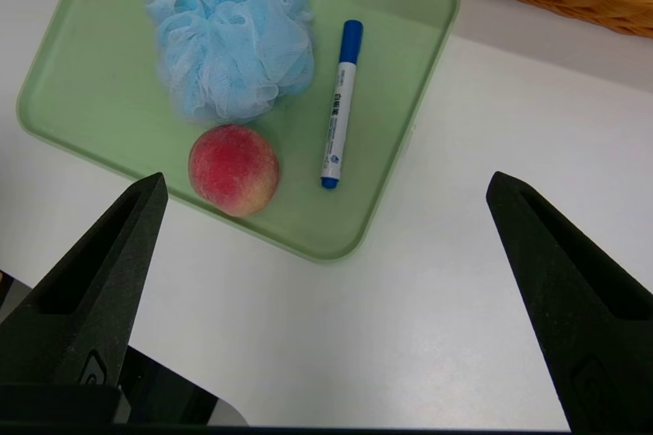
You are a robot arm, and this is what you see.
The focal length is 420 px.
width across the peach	7 cm
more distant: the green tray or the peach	the green tray
